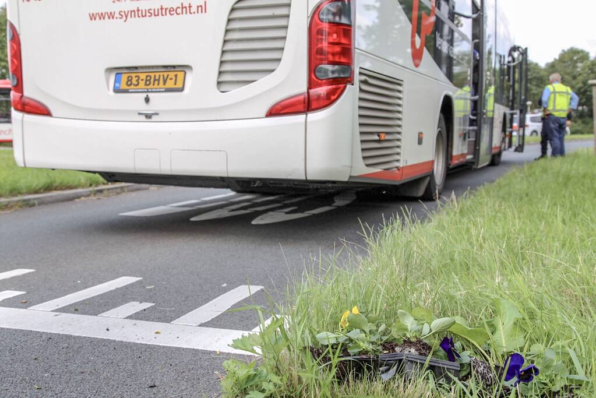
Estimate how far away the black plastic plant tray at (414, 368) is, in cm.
187.2
